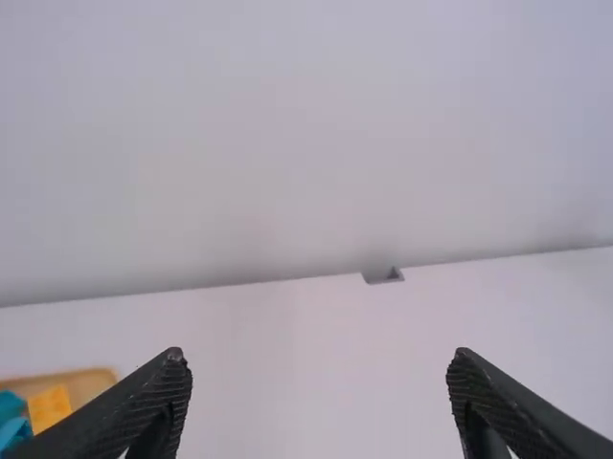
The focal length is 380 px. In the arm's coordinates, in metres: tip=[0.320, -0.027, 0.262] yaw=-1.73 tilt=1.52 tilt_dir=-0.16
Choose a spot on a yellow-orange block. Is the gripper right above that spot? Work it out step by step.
Yellow-orange block: pixel (50, 409)
Going straight down, the gripper lands: below the picture
Error right in the picture ≈ -0.242 m
Error up in the picture ≈ 0.160 m
Picture right, in the arm's axes = (cos(yaw), sin(yaw)) = (cos(-1.73), sin(-1.73)) = (-0.159, -0.987)
Picture up, in the arm's axes = (-sin(yaw), cos(yaw)) = (0.987, -0.159)
Move = error right × picture right + error up × picture up = -0.242 × (-0.159, -0.987) + 0.160 × (0.987, -0.159) = (0.196, 0.213) m
Target = tip + move = (0.320, -0.027) + (0.196, 0.213) = (0.516, 0.186) m
Distance to move = √(0.196² + 0.213²) = 0.289 m
Lined up (within 0.02 m)? 0.289 ≥ 0.02, so no
